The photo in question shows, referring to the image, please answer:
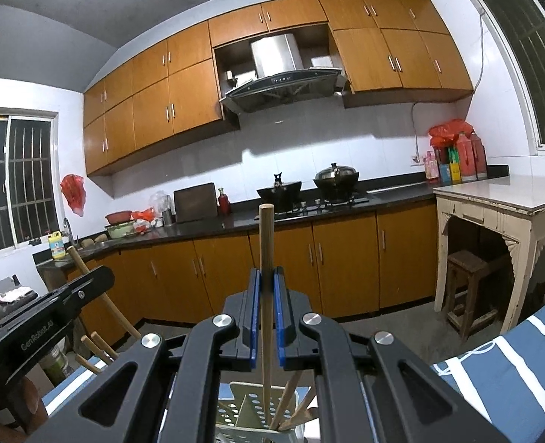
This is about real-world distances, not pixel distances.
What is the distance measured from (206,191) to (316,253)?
113.6 cm

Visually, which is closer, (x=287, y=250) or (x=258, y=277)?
(x=258, y=277)

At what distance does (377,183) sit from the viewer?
1.731 m

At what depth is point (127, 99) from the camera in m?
1.593

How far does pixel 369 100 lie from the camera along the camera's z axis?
1508mm

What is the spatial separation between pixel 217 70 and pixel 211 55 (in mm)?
146

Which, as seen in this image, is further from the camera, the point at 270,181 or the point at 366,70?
the point at 270,181

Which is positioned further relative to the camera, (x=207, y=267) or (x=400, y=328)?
(x=207, y=267)

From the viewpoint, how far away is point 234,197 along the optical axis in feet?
6.456

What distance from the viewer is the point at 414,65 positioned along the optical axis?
117.5 centimetres

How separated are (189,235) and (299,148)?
1083 millimetres

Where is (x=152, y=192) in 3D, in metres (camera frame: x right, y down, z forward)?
(-1.204, -0.284, 2.111)

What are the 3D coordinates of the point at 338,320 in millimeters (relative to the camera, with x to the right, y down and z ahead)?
(452, 674, 1437)

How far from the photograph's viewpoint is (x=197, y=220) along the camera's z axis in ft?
6.427

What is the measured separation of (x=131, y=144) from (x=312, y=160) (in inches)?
61.23

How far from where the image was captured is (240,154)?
190.0 cm

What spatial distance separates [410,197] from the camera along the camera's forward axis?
1.215m

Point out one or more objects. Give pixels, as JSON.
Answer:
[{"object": "pale side table", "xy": [493, 201]}, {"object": "wooden stool", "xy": [467, 292]}]
